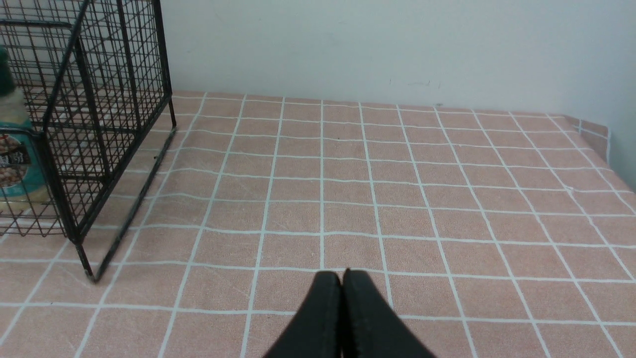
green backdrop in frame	no
camera depth of the pink tiled desk located at x=397, y=189	17.0 inches
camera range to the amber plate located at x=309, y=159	not in view
range to pixel x=465, y=186	17.5 inches
